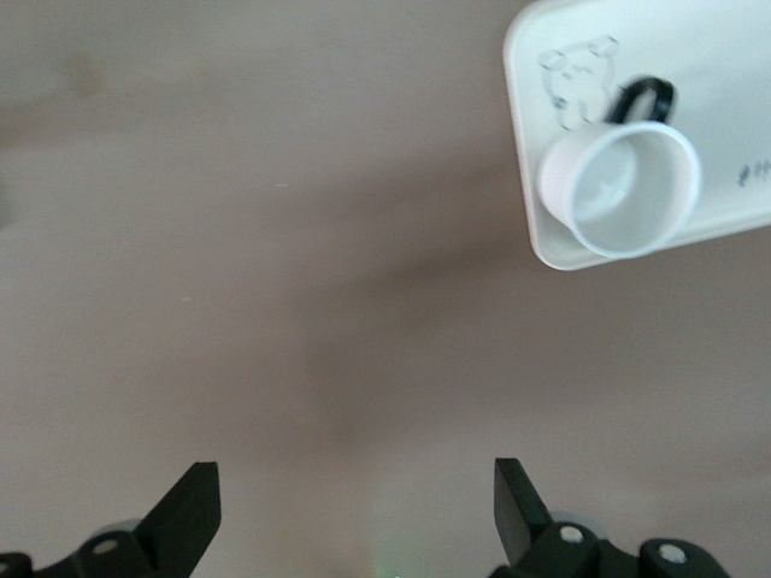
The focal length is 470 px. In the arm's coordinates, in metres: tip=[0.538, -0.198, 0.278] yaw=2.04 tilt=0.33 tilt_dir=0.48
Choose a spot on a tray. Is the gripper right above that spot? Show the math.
Tray: pixel (723, 72)
Going straight down, the gripper lands at: (374, 236)
Error right in the image: about 0.287 m
Error up in the image: about 0.131 m
Image right, in the arm's axes = (cos(yaw), sin(yaw)) = (cos(2.04), sin(2.04)) = (-0.452, 0.892)
Image up, in the arm's axes = (-sin(yaw), cos(yaw)) = (-0.892, -0.452)
Move = error right * image right + error up * image up = 0.287 * (-0.452, 0.892) + 0.131 * (-0.892, -0.452) = (-0.247, 0.197) m
Goal = tip + move = (0.538, -0.198) + (-0.247, 0.197) = (0.291, -0.001) m
Length of the move = sqrt((-0.247)^2 + 0.197^2) = 0.316 m
Lined up (within 0.02 m)? 0.316 >= 0.02, so no
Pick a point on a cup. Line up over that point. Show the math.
Cup: pixel (621, 186)
Going straight down, the gripper lands at: (374, 236)
Error right in the image: about 0.219 m
Error up in the image: about 0.041 m
Image right, in the arm's axes = (cos(yaw), sin(yaw)) = (cos(2.04), sin(2.04)) = (-0.452, 0.892)
Image up, in the arm's axes = (-sin(yaw), cos(yaw)) = (-0.892, -0.452)
Move = error right * image right + error up * image up = 0.219 * (-0.452, 0.892) + 0.041 * (-0.892, -0.452) = (-0.136, 0.177) m
Goal = tip + move = (0.538, -0.198) + (-0.136, 0.177) = (0.402, -0.021) m
Length of the move = sqrt((-0.136)^2 + 0.177^2) = 0.223 m
Lined up before the move (within 0.02 m)? 0.223 >= 0.02, so no
